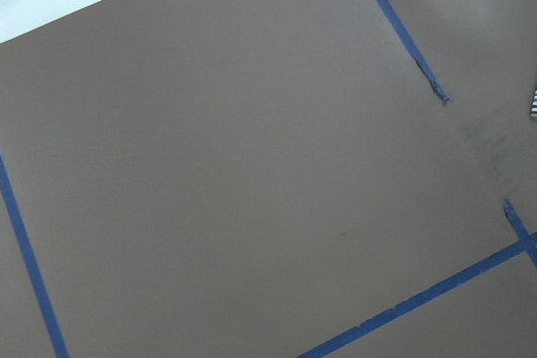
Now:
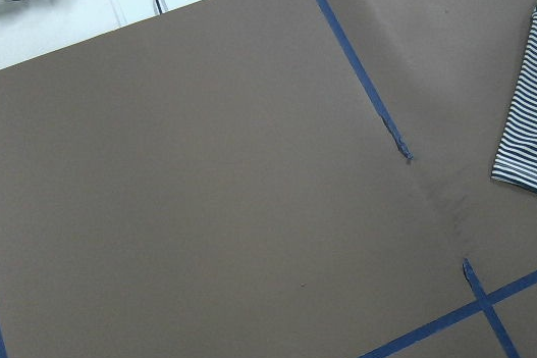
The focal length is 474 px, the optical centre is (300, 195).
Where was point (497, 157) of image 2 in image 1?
[536, 94]
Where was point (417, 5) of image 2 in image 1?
out of view
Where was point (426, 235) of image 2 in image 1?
[465, 177]
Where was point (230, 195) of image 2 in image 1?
[263, 147]
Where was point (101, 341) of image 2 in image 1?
[146, 296]
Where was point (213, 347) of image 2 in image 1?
[256, 297]
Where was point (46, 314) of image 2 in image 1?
[90, 273]
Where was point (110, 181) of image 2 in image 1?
[142, 139]
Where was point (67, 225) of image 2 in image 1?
[103, 185]
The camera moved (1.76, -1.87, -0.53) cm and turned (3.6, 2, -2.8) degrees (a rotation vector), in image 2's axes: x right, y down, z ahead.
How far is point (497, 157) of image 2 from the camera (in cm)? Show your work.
Match in image 1: (536, 94)
Lens distortion: small
With the camera's turn undone = (536, 94) rotated by (-3.6, -2, 2.8) degrees = (517, 137)
Disparity in x = 517 − 497 = 20 px
Pixels from centre = 517 − 300 = 217 px
Depth = (focal length × move right − pixels from centre × move ahead) ÷ disparity = (474 × 1.76 − 217 × (-0.53)) ÷ 20 = (834.24 − (-115.01)) ÷ 20 = 949.25 ÷ 20 = 47.5 cm
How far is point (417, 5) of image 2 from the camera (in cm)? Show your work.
Match in image 1: out of view, so can't triangulate
Depth by eye ≈ 51.8 cm
